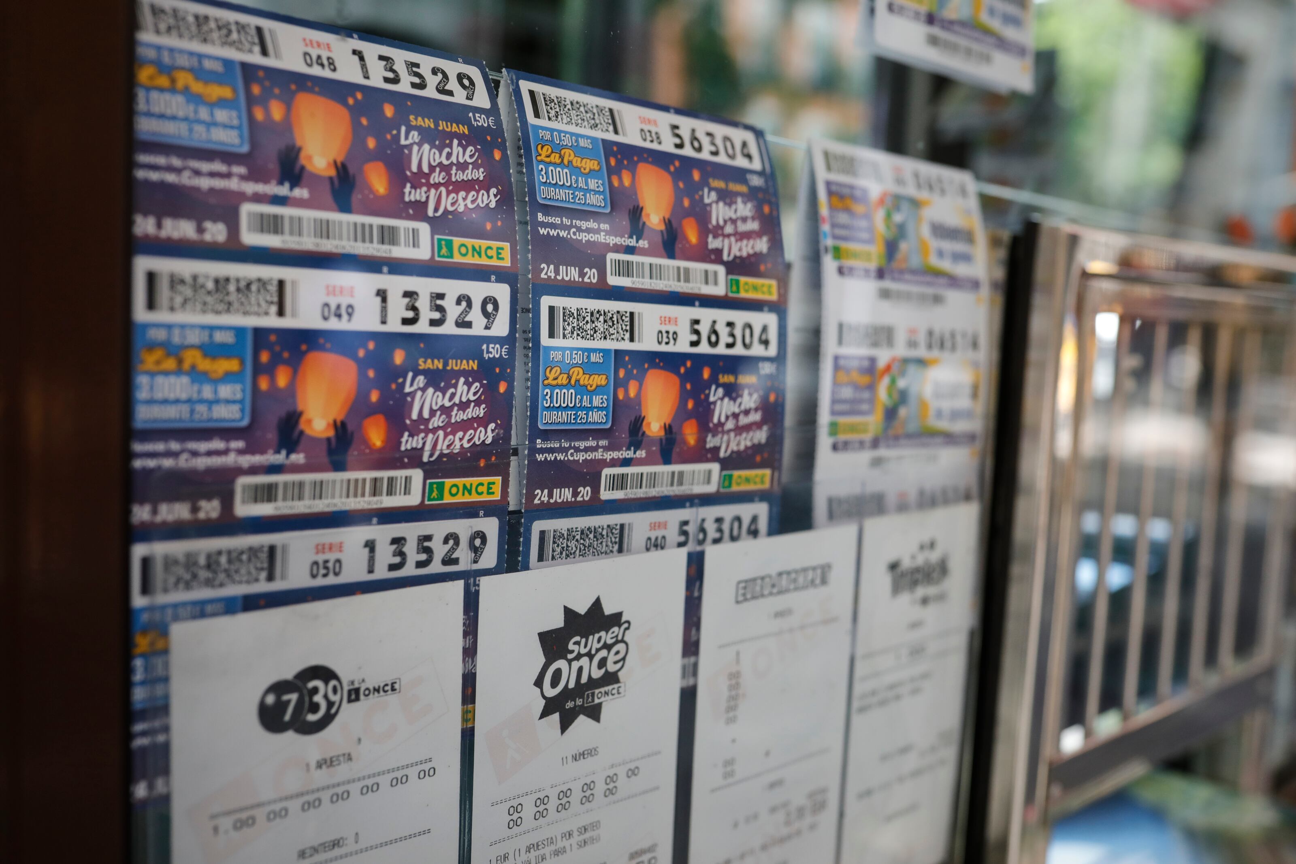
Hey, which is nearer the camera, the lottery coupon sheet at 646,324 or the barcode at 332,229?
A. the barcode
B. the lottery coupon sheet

A.

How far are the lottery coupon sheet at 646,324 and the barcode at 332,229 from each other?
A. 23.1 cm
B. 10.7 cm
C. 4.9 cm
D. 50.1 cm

B.

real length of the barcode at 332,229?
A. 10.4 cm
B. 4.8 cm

B.

